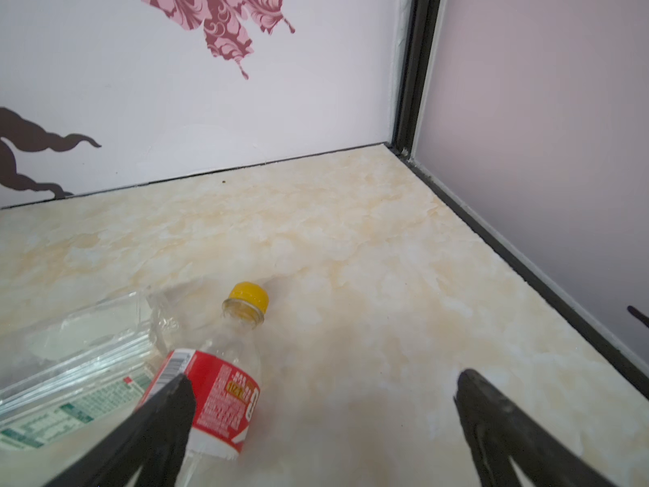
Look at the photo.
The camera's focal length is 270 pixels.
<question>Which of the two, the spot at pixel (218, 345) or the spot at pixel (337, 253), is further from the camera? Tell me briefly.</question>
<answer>The spot at pixel (337, 253) is deeper.</answer>
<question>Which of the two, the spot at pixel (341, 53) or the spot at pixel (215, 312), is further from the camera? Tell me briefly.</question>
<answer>The spot at pixel (341, 53) is deeper.</answer>
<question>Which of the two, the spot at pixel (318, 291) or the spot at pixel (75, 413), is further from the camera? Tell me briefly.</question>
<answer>The spot at pixel (318, 291) is deeper.</answer>
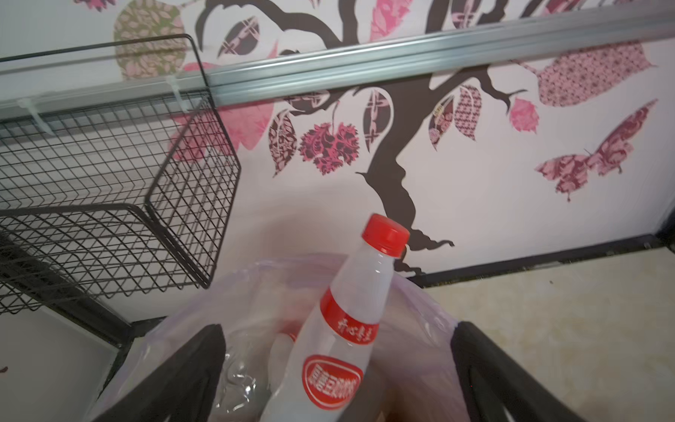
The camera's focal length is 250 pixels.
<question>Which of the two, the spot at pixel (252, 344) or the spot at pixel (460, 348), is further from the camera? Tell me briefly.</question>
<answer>The spot at pixel (252, 344) is deeper.</answer>
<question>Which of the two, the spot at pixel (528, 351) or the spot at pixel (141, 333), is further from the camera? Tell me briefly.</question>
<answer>The spot at pixel (141, 333) is deeper.</answer>
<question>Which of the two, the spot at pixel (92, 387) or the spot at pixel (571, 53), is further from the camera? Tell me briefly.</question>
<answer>The spot at pixel (92, 387) is deeper.</answer>
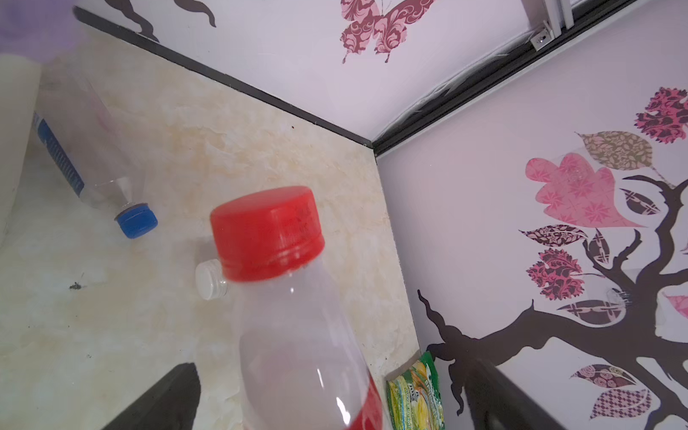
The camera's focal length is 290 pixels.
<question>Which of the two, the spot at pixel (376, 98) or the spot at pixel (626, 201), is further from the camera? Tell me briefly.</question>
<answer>The spot at pixel (376, 98) is deeper.</answer>
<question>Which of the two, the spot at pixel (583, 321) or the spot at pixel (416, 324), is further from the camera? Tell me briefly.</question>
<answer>The spot at pixel (416, 324) is deeper.</answer>
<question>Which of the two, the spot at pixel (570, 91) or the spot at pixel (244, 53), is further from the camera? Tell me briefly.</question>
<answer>The spot at pixel (570, 91) is deeper.</answer>
